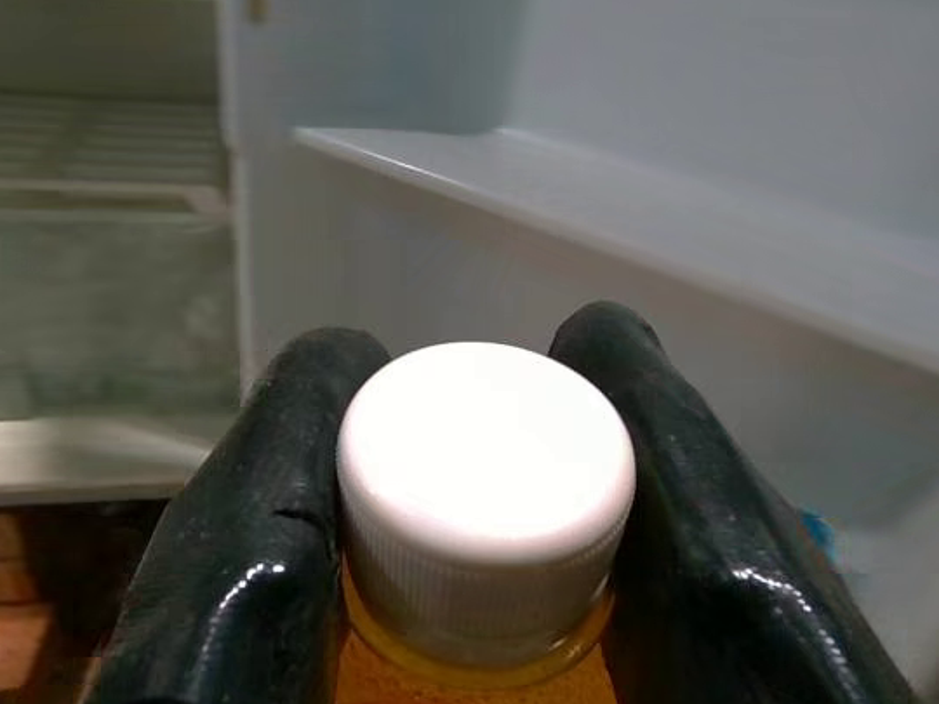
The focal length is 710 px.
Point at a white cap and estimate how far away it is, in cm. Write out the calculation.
Position in the image: (486, 463)
Opposite edges: (486, 343), (486, 666)
Span in the image = 666 - 343 = 323 px
True span ≈ 3.1 cm
Depth = focal length × true span / span in the image = 710 × 3.1 / 323 = 6.8 cm
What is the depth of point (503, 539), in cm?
5.8
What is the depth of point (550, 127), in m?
0.317
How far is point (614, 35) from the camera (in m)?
0.287
